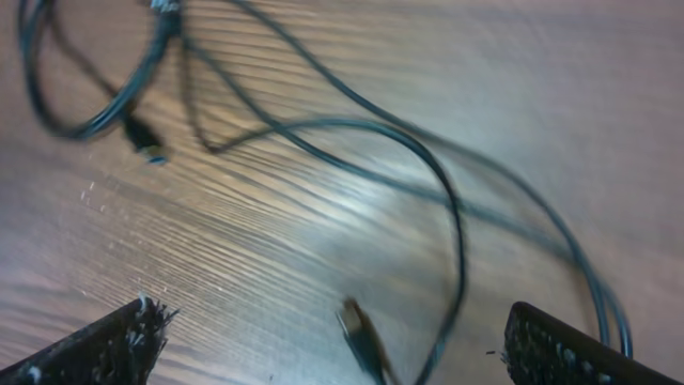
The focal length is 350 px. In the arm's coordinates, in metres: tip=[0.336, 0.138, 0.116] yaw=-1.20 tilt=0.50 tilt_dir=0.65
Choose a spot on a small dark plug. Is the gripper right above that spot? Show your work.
Small dark plug: at (148, 144)
Spot straight below the gripper: (369, 256)
Error right in the picture ≈ -0.162 m
Error up in the picture ≈ 0.076 m
Picture right, in the arm's axes = (cos(yaw), sin(yaw)) = (cos(-1.20), sin(-1.20)) = (0.362, -0.932)
Picture up, in the arm's axes = (-sin(yaw), cos(yaw)) = (0.932, 0.362)
Move = error right * picture right + error up * picture up = -0.162 * (0.362, -0.932) + 0.076 * (0.932, 0.362) = (0.012, 0.178) m
Target = tip + move = (0.336, 0.138) + (0.012, 0.178) = (0.348, 0.316) m
Length of the move = sqrt(0.012^2 + 0.178^2) = 0.178 m
Lined up (within 0.02 m)? 0.178 >= 0.02, so no
